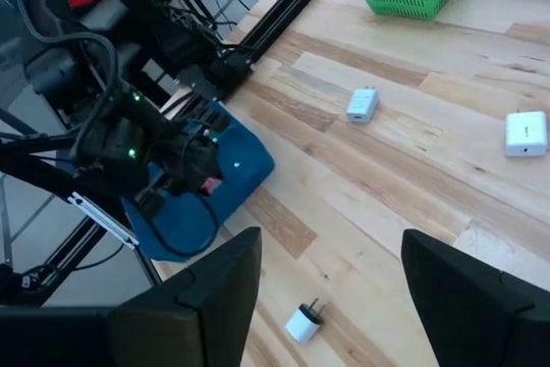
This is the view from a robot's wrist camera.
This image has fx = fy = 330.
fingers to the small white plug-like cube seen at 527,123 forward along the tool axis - 28 centimetres
